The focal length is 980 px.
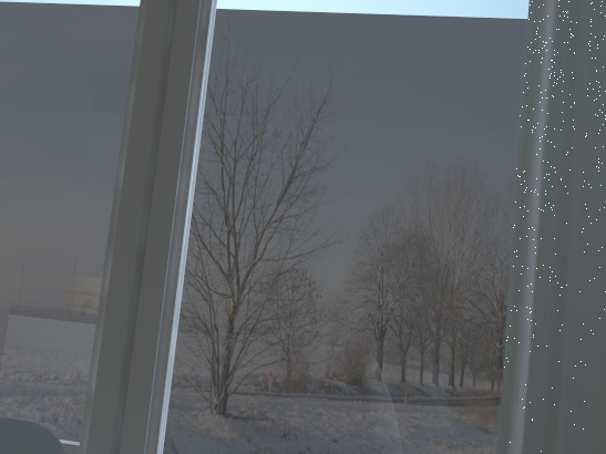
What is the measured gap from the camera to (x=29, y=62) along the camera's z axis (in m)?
2.74

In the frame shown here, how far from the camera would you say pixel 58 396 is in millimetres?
2617

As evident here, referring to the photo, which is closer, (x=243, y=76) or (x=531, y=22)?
(x=531, y=22)

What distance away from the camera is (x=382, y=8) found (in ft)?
8.46

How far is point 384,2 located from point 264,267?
0.77 meters

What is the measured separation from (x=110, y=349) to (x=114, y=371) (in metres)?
0.06

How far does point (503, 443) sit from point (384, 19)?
1.09 m

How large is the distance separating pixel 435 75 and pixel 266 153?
19.1 inches

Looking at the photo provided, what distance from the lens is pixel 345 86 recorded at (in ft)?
8.44

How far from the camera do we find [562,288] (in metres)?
2.29

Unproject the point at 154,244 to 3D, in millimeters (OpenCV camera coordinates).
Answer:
(-391, 45, 2583)

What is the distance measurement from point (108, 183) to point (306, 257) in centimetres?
59

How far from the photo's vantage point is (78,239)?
8.72 feet

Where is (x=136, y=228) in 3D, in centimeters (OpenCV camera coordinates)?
(-44, 0, 260)

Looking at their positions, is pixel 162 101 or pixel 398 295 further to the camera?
pixel 162 101

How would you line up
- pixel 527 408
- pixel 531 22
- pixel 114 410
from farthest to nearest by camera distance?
1. pixel 114 410
2. pixel 531 22
3. pixel 527 408

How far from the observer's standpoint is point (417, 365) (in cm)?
247

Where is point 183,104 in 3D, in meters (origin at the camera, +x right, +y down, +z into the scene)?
(-0.32, -0.33, 2.61)

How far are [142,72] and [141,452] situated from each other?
99 centimetres

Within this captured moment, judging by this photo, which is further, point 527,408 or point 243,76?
point 243,76

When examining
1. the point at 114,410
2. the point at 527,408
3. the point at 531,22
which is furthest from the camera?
the point at 114,410

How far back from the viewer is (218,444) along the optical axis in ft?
8.31

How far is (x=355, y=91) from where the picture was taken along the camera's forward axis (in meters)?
2.57
